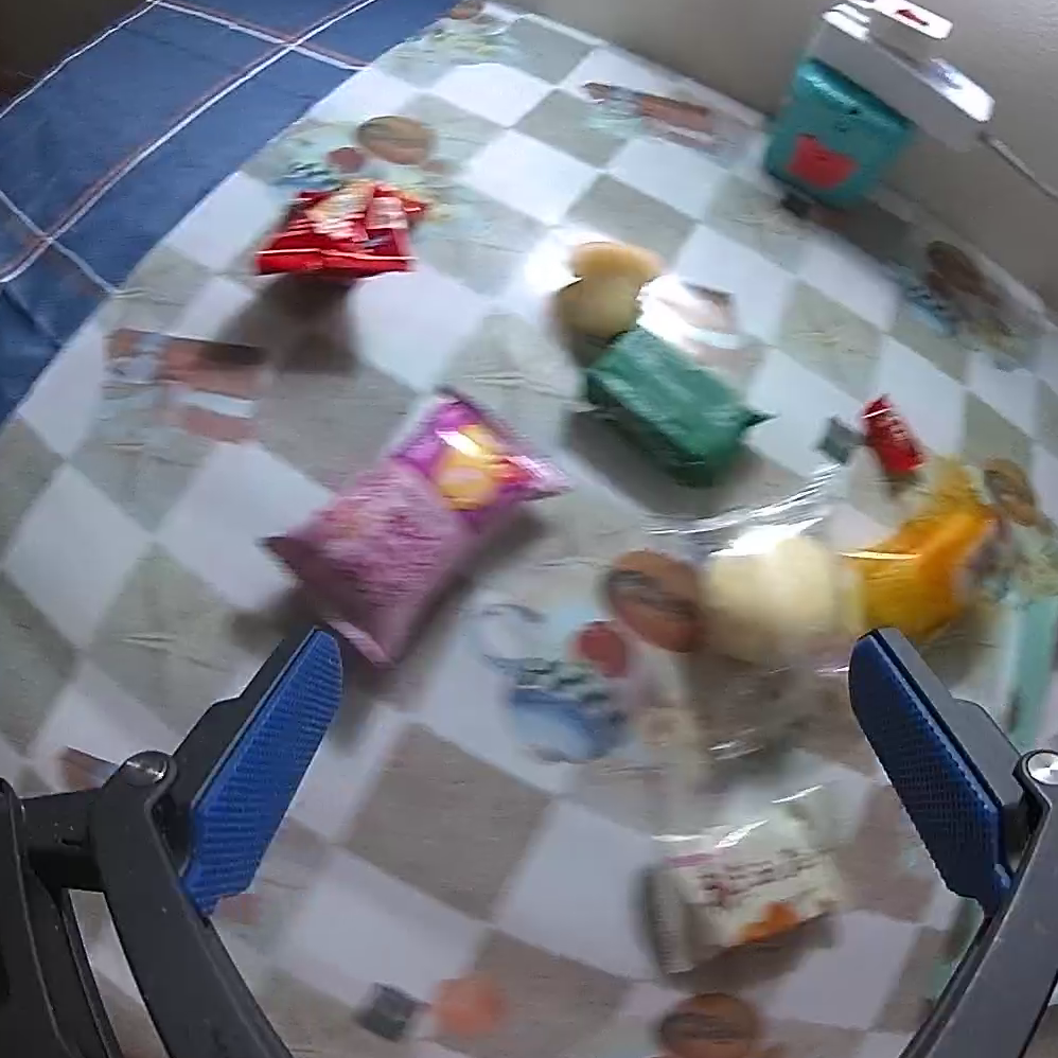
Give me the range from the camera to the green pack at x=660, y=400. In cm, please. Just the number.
28.2
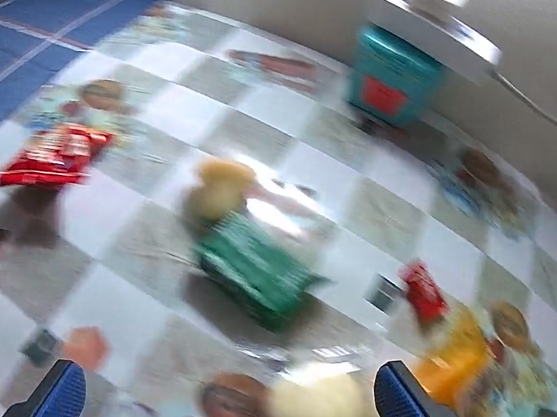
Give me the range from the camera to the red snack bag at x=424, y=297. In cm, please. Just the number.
24.5
